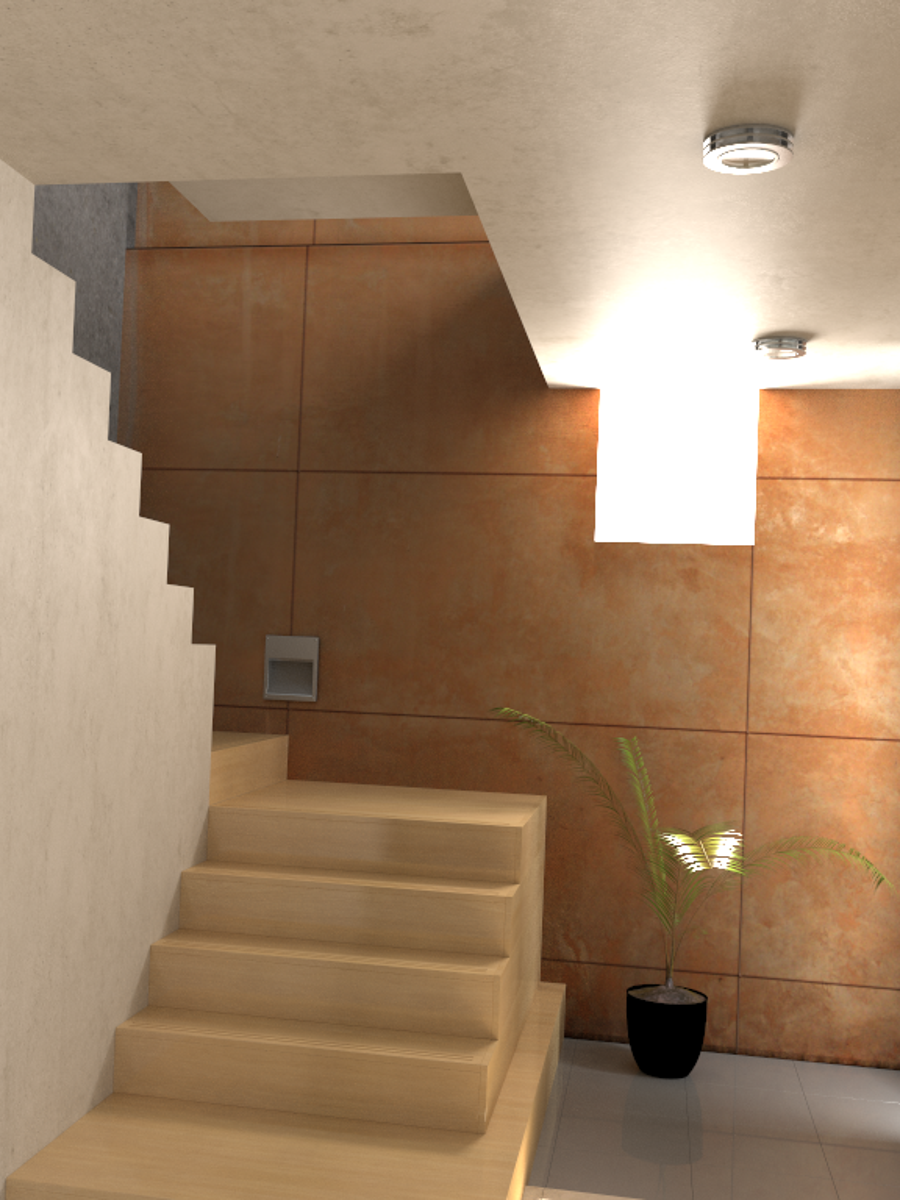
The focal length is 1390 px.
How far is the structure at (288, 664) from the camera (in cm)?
566.3
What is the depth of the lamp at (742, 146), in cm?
276.2
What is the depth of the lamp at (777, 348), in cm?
451.6
